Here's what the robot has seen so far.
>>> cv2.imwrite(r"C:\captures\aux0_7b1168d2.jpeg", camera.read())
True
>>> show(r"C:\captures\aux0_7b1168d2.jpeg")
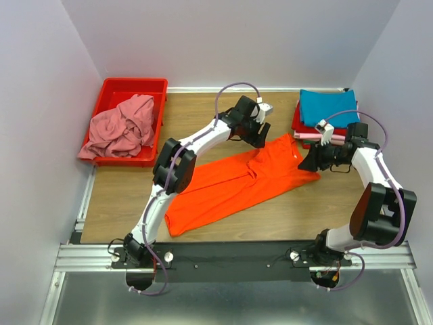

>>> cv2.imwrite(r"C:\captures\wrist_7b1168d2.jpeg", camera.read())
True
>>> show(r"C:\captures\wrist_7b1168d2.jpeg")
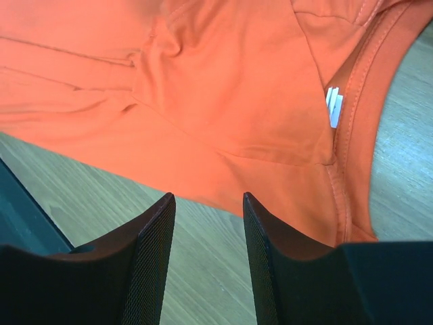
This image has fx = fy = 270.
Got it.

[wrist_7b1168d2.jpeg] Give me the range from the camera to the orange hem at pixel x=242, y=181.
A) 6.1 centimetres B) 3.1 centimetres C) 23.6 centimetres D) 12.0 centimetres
C
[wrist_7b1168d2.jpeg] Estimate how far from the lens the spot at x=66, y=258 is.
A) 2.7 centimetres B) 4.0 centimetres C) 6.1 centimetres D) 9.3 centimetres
C
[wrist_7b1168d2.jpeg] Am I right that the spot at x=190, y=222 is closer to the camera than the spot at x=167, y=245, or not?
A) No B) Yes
A
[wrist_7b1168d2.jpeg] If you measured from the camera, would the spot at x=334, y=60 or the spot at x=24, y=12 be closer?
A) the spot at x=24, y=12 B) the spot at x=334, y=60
B
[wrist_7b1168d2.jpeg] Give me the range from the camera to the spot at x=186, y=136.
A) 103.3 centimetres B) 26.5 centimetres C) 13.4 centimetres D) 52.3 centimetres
B
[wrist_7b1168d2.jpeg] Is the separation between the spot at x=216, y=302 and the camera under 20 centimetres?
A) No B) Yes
A
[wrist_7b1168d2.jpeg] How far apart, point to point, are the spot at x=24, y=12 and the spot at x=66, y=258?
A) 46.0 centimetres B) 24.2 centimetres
A
